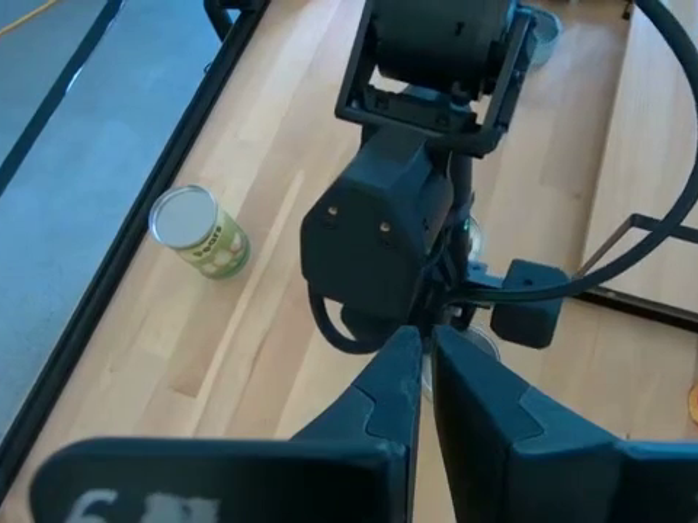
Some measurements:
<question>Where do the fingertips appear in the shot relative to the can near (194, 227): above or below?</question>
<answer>below</answer>
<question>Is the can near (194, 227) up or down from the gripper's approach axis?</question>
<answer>down</answer>
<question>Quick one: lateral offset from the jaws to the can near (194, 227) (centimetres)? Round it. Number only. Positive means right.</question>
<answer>-19</answer>
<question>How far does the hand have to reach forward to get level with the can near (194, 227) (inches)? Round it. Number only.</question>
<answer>13</answer>
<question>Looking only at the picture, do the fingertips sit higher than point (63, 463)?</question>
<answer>yes</answer>
